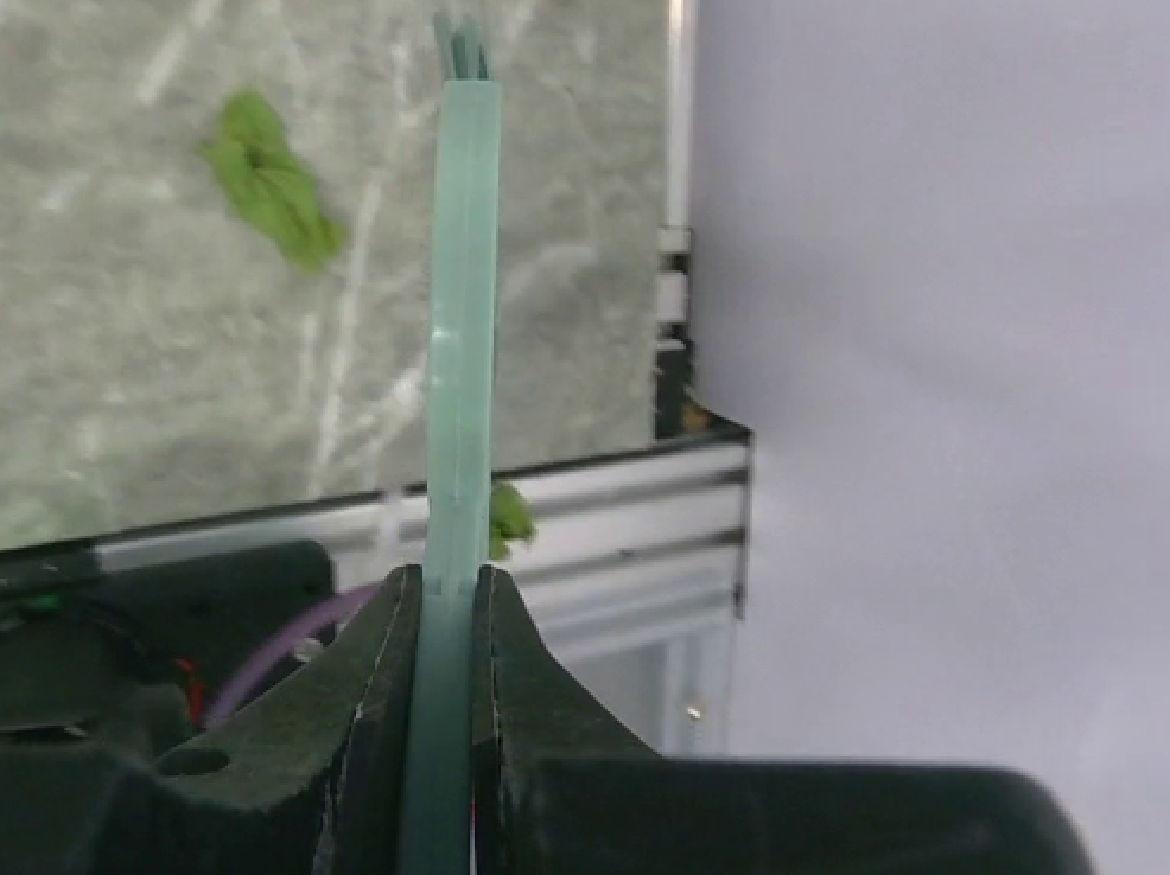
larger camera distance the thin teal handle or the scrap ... The scrap.
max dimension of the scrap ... 5.9 centimetres.
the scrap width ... 2.8 centimetres.
